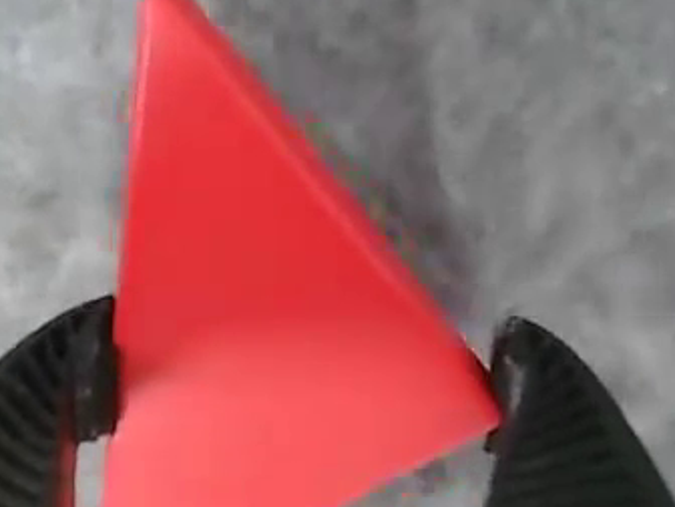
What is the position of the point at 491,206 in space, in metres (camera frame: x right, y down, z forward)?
(0.021, -0.007, 0.129)

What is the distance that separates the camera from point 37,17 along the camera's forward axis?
11.2cm

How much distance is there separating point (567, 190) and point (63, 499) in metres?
0.077

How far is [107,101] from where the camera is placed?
11.8cm

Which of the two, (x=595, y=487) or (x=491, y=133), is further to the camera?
(x=491, y=133)

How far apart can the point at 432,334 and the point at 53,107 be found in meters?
0.057

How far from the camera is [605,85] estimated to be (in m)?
0.121

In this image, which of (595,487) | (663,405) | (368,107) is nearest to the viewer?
(595,487)

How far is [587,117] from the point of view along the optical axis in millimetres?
123

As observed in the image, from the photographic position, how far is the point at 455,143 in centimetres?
12.4

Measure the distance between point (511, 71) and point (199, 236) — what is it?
46 millimetres

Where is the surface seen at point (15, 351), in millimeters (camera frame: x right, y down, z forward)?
(-39, 12, 107)

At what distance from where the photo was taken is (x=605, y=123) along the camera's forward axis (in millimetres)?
123

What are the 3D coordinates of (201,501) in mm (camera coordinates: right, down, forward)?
(-18, 33, 125)

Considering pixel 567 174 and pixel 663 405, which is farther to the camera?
pixel 663 405

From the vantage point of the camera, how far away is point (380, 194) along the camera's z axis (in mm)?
127

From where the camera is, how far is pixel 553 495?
9.6cm

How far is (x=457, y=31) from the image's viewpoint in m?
0.116

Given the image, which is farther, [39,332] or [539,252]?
[539,252]

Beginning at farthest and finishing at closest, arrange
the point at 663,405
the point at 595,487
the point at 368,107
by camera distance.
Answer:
the point at 663,405 > the point at 368,107 > the point at 595,487

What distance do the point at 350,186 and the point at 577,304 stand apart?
3.8 centimetres
